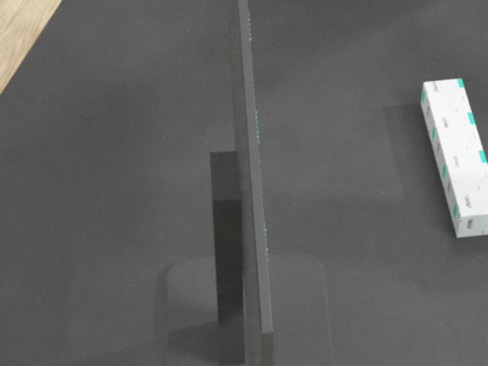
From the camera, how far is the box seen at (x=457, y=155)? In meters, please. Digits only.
1.54
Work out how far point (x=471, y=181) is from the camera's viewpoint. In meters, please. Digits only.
1.51
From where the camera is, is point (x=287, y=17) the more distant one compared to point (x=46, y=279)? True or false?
true
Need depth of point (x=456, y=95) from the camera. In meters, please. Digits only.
1.59
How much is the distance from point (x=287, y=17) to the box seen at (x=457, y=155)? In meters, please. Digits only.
0.32
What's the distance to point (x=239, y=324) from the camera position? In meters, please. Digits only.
1.35
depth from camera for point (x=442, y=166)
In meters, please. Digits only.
1.55
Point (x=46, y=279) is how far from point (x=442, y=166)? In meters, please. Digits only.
0.46
